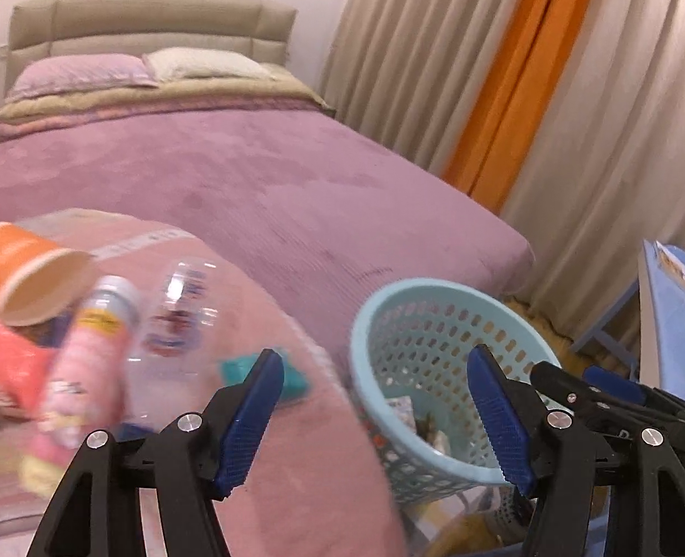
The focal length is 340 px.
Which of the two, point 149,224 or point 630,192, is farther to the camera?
point 630,192

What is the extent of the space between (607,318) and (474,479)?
1676 millimetres

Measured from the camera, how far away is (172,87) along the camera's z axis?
1216mm

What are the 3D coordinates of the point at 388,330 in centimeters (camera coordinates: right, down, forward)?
(5.7, 6.5, 42.7)

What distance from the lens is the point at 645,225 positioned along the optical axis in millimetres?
1132

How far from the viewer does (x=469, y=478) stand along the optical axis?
8.93 inches

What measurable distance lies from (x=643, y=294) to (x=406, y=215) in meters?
0.82

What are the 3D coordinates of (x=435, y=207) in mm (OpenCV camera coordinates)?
(310, -239, 1101)

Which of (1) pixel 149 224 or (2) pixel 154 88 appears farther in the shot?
(2) pixel 154 88

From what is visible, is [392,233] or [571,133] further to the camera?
[571,133]

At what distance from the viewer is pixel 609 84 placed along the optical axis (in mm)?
1066

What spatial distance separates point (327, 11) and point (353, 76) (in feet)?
2.09

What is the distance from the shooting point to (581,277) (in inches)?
57.94

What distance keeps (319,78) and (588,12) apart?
2057mm

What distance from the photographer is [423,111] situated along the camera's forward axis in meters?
1.87

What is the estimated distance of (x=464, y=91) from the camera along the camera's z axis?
5.298ft

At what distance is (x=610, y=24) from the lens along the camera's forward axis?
0.91 meters

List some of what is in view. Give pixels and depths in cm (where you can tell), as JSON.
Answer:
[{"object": "orange paper cup", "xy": [27, 270]}, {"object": "clear plastic bottle", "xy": [176, 315]}, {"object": "red packet", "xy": [4, 360]}, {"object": "blue table", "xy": [675, 310]}, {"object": "pink blanket", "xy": [288, 484], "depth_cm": 18.8}, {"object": "purple cover", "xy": [243, 166], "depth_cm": 96.8}]
